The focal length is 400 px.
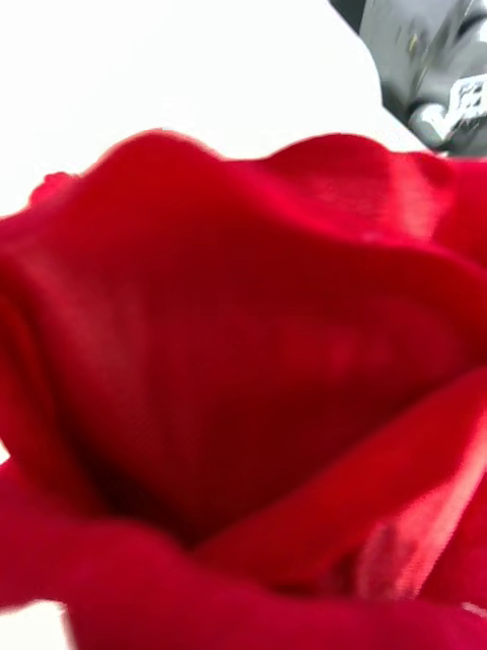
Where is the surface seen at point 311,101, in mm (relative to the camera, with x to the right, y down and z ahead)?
(58, -176, 310)

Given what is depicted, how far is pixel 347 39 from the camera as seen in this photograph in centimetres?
33.5

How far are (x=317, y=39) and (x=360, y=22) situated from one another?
135.2cm

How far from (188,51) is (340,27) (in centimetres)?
17.4

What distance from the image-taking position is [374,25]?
139.2 cm

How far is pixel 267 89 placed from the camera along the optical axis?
0.275m

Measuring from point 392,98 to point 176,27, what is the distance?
1.584 m

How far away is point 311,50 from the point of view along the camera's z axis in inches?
12.05

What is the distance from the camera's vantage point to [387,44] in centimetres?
145.2

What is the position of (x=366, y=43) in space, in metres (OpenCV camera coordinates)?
(0.444, -0.979, 1.363)

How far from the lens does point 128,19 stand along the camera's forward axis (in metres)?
0.204

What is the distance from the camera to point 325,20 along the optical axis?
0.314 m

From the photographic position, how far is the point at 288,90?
29.0 centimetres

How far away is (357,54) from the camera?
1.137 ft

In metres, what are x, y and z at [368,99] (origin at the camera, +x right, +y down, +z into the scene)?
(0.120, -0.209, 0.363)
